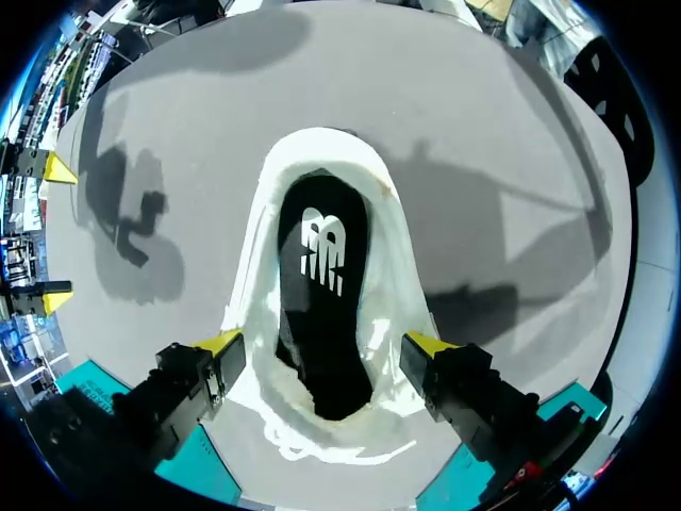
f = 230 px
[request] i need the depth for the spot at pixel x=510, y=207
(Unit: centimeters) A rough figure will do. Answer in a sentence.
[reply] The distance between the lens and the spot at pixel x=510, y=207 is 18 centimeters.
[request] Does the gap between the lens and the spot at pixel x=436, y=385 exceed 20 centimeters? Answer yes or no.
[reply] no
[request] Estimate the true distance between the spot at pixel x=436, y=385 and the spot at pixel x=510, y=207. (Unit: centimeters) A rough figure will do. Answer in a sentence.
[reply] The spot at pixel x=436, y=385 and the spot at pixel x=510, y=207 sit about 21 centimeters from each other.
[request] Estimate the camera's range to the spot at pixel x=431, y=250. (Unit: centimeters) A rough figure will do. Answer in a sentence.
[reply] The distance from the camera to the spot at pixel x=431, y=250 is 19 centimeters.
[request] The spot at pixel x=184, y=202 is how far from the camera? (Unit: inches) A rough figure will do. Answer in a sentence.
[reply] From the viewpoint of this photo, the spot at pixel x=184, y=202 is 7 inches away.
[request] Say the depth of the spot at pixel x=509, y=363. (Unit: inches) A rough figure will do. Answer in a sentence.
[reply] The spot at pixel x=509, y=363 lies at roughly 8 inches from the camera.
